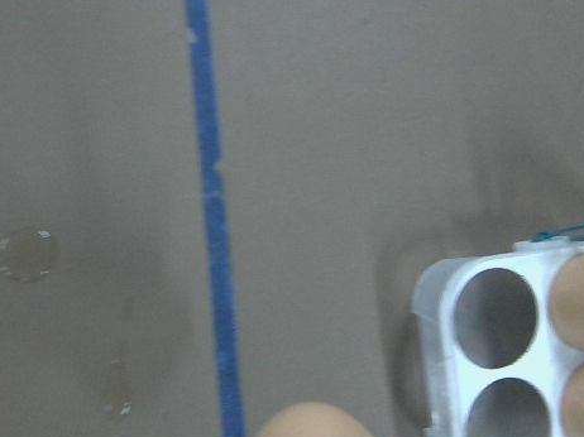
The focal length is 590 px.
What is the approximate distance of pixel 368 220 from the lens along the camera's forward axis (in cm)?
27.9

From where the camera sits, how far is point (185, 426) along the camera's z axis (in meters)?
0.247

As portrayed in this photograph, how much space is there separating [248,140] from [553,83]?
0.172 meters

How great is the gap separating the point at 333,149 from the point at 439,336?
96 millimetres

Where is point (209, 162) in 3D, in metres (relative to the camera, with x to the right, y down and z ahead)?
(-0.037, -0.025, 0.259)

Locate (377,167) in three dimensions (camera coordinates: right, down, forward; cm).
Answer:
(4.1, -2.5, 28.3)

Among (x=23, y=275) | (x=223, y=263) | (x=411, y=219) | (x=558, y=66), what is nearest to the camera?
(x=23, y=275)

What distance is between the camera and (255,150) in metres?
0.266

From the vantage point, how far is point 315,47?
28.0 centimetres

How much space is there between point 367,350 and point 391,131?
0.343 feet

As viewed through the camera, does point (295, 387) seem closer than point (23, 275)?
No

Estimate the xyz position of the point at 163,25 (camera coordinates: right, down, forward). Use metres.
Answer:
(-0.058, -0.087, 0.259)

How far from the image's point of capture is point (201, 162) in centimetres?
25.8

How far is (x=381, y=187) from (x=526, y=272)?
0.242 feet

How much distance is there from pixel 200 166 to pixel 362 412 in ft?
0.434

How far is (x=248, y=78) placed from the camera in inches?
10.57

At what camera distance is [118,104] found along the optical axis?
9.86 inches

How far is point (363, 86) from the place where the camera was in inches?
11.22

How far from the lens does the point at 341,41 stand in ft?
0.932

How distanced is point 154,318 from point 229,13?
142 millimetres

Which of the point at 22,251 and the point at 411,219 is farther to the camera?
the point at 411,219

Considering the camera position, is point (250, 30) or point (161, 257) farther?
point (250, 30)

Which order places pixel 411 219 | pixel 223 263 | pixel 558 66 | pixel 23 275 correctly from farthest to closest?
pixel 558 66
pixel 411 219
pixel 223 263
pixel 23 275
